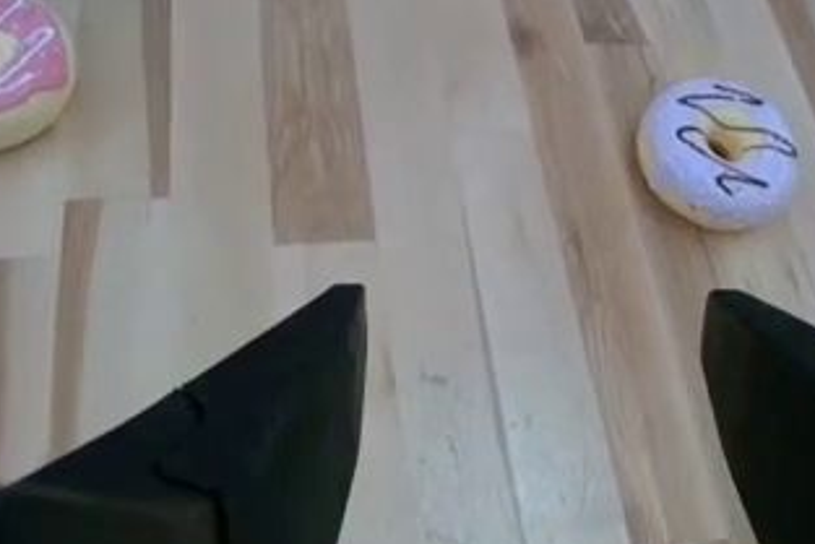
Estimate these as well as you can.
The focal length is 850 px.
**Question:** Before I do anything, I need to know how wide the white donut @ (714, 139) is. Give it in centimeters.
**Answer:** The white donut @ (714, 139): about 8.1 cm.

**Question:** the depth at the white donut @ (714, 139) in centimeters?
**Answer:** Approximately 43.2 cm.

